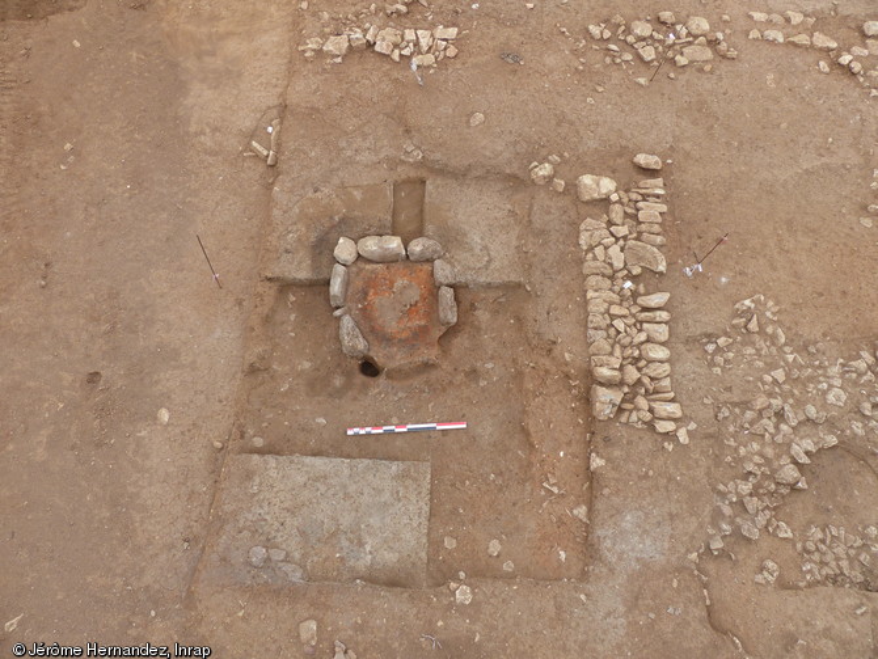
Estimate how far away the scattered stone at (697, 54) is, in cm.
563.3
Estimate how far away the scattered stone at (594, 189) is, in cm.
504.7
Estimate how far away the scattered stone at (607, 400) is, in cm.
435.9
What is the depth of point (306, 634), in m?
3.81
